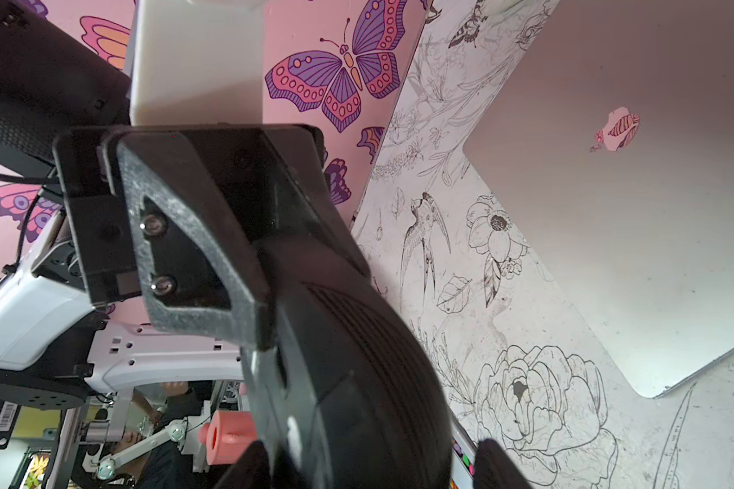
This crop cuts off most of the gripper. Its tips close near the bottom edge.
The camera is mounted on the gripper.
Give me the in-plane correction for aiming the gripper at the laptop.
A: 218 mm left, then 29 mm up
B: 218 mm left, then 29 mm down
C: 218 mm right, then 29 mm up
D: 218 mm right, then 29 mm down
C: 218 mm right, then 29 mm up
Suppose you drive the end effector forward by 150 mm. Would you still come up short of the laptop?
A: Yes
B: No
A: Yes
